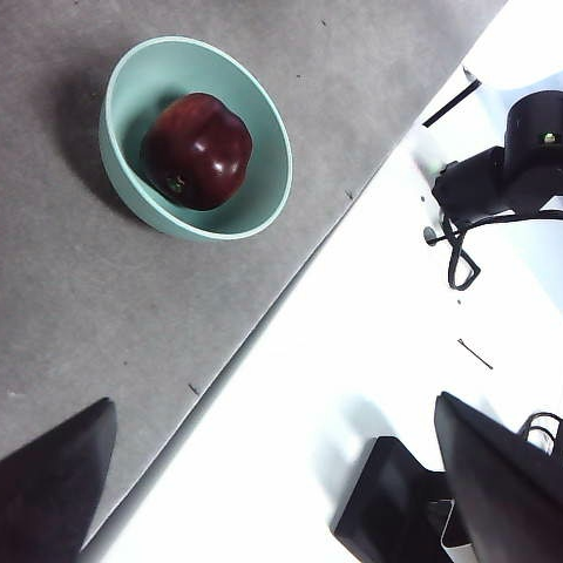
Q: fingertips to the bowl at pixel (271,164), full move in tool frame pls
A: The bowl at pixel (271,164) is 0.2 in left, 0.8 in up and 9.8 in forward.
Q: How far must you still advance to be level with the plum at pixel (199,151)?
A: Around 8.2 in to go.
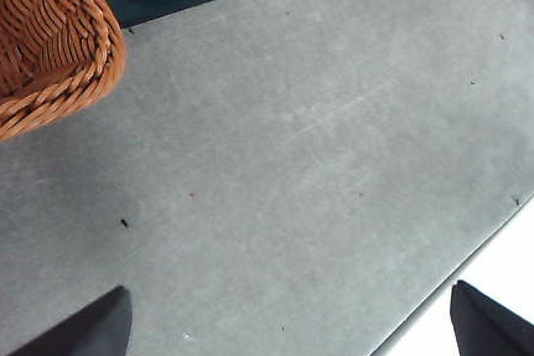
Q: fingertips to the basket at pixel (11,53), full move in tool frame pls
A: The basket at pixel (11,53) is 6.0 in left, 0.8 in up and 7.9 in forward.
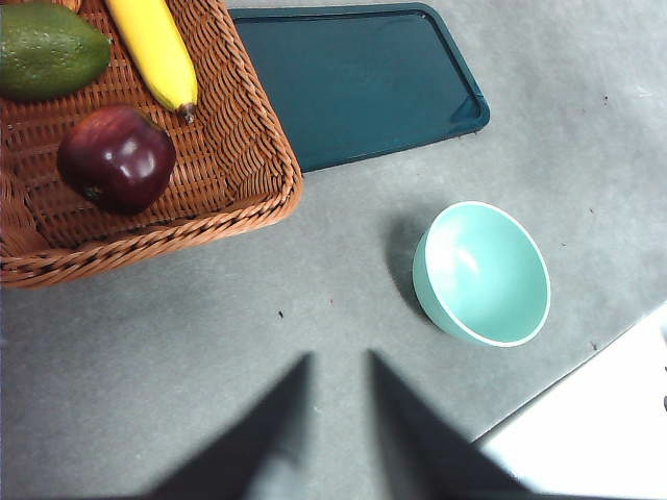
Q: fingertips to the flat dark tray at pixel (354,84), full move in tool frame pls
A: The flat dark tray at pixel (354,84) is 0.5 in right, 2.4 in up and 15.0 in forward.
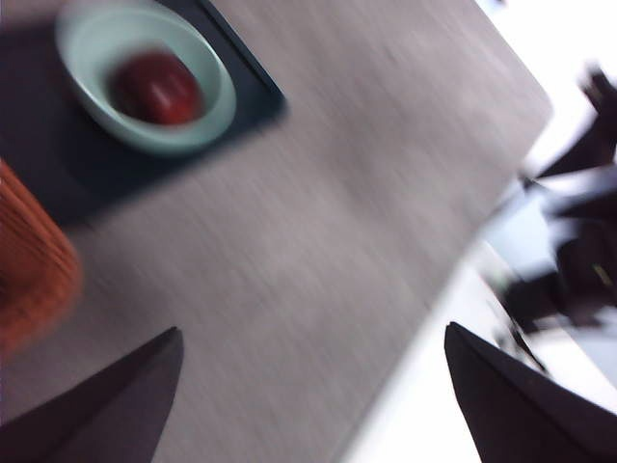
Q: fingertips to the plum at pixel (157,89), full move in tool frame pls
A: The plum at pixel (157,89) is 4.9 in left, 2.2 in up and 10.0 in forward.
